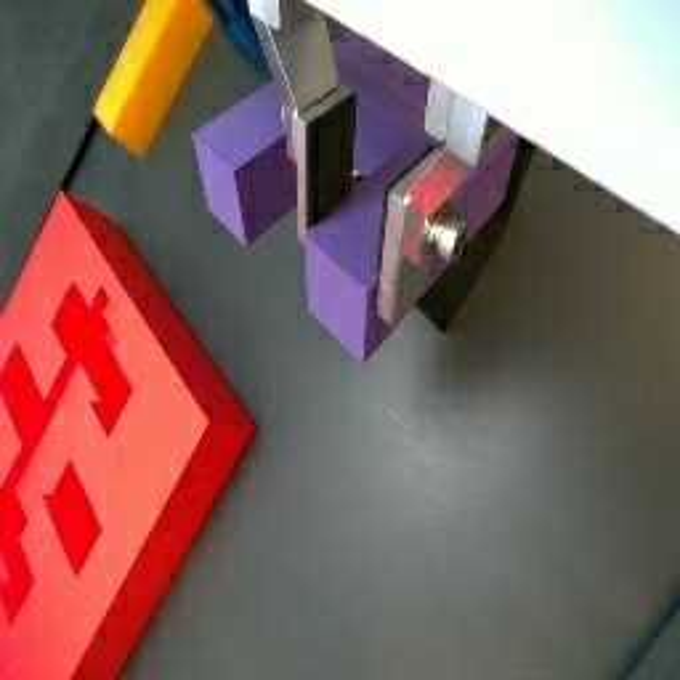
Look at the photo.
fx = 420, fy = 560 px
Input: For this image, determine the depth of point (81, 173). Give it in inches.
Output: 17.2
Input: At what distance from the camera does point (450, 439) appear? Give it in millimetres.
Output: 243
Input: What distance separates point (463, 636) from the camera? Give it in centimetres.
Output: 22.6
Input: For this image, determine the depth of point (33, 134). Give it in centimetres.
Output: 41.7
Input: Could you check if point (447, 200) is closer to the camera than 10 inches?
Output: Yes.
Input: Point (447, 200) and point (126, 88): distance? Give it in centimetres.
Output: 35.1
